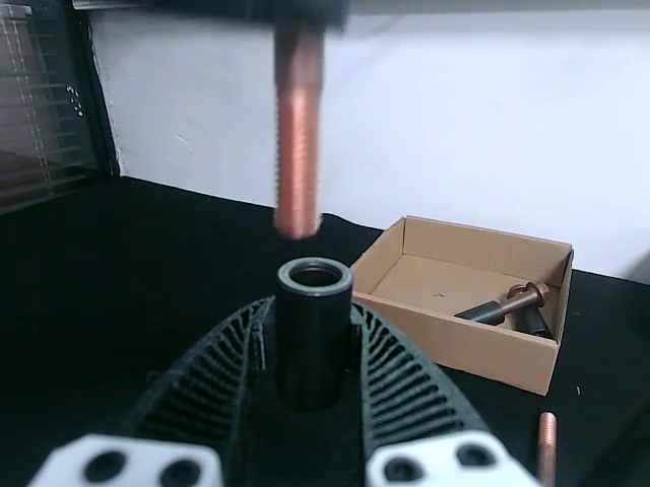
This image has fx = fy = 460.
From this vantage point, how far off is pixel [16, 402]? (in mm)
305 mm
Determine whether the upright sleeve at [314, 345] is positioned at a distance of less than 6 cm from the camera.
no
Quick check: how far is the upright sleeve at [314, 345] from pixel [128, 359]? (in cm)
27.3 cm
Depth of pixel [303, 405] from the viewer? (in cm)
12.4 cm
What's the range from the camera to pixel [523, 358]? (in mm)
287 mm
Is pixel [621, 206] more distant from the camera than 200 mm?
yes
